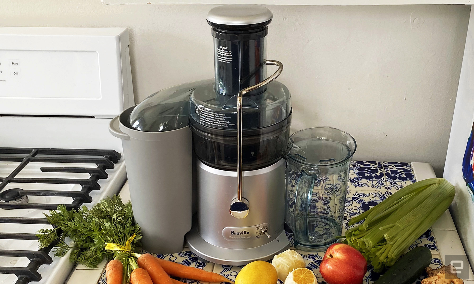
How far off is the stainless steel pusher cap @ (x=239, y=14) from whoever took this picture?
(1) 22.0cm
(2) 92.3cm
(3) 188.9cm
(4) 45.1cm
2

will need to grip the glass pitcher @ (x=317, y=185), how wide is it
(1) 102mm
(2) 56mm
1

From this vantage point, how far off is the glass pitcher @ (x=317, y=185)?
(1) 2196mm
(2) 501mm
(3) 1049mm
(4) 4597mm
3

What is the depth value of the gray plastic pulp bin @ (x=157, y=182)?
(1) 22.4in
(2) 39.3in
2

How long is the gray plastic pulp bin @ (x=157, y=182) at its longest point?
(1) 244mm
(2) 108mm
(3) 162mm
1

